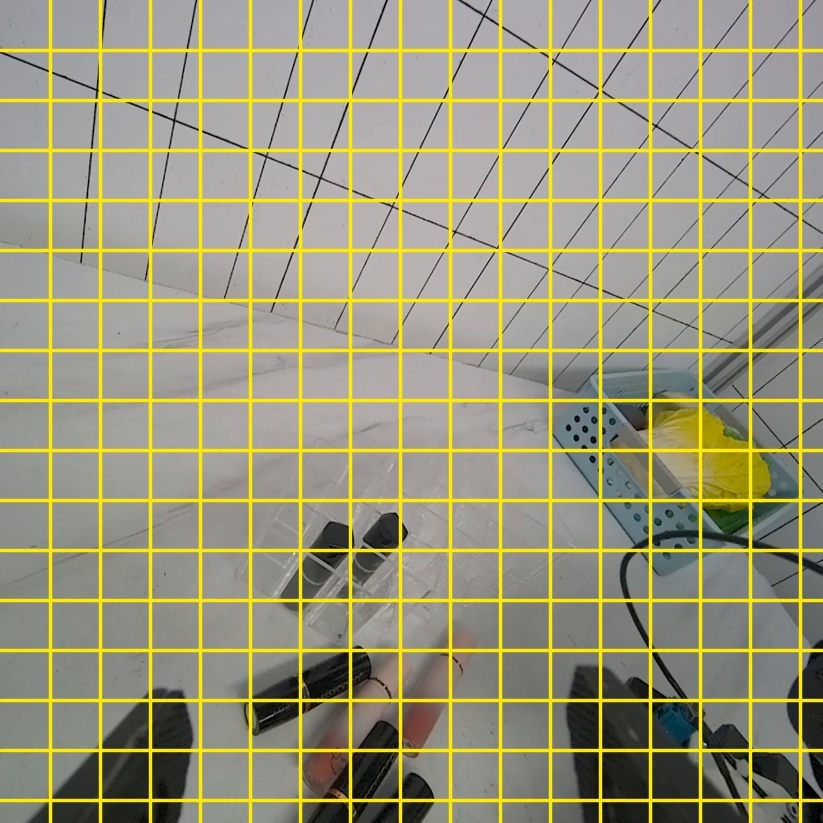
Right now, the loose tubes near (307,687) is 0.221 m from the gripper tips.
